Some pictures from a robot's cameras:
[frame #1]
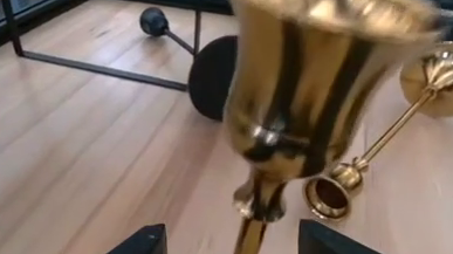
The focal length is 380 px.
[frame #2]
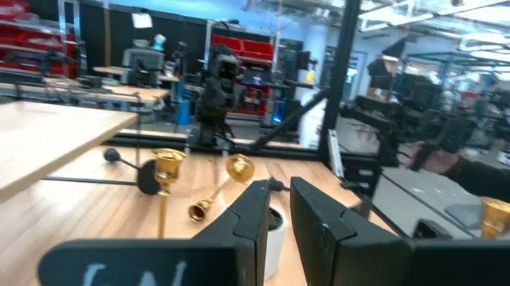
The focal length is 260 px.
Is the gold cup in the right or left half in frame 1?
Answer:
Right
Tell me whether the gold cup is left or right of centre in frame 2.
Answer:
Right
